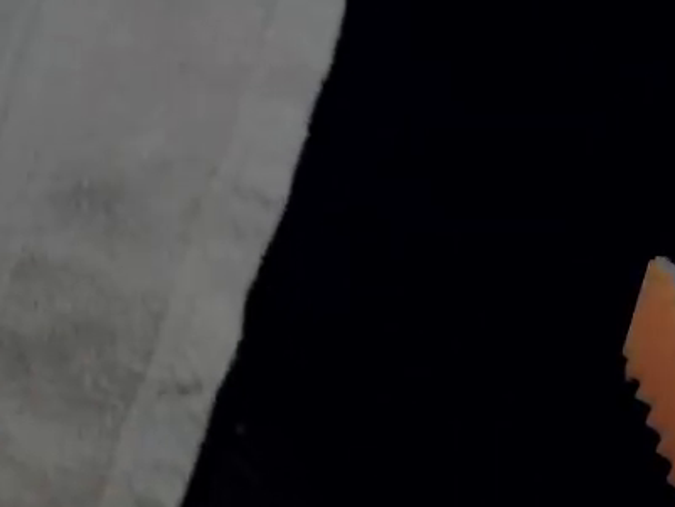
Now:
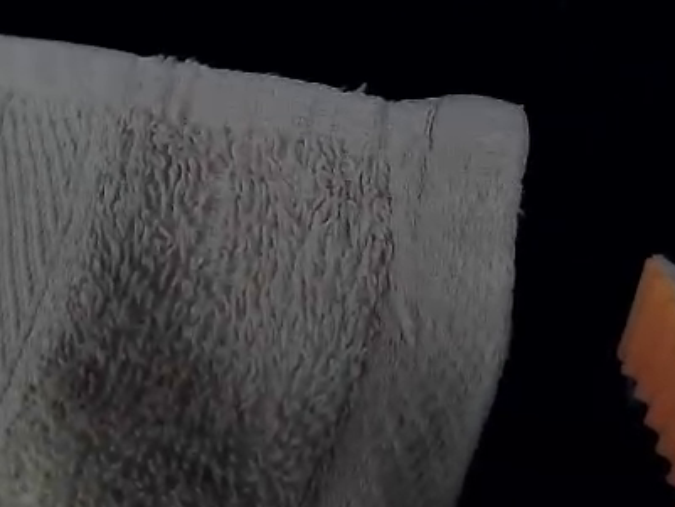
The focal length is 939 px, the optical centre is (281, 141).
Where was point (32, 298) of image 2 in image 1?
out of view
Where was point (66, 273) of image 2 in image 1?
out of view
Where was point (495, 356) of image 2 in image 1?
out of view
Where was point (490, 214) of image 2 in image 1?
out of view
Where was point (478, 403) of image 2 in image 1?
out of view
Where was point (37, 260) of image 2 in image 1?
out of view
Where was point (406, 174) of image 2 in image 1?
out of view
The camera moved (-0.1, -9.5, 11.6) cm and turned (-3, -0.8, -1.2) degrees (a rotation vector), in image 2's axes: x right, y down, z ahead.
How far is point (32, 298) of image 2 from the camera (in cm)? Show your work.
In image 1: out of view, so can't triangulate
Depth by eye ≈ 13.4 cm
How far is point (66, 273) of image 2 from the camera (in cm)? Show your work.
In image 1: out of view, so can't triangulate
Depth by eye ≈ 13.3 cm
